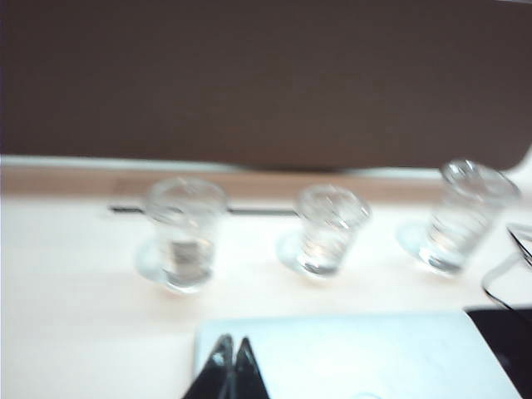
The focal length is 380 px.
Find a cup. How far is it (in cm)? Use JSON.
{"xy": [185, 207], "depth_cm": 43.3}
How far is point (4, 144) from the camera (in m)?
0.648
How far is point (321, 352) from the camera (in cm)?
40.6
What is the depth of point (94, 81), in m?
0.592
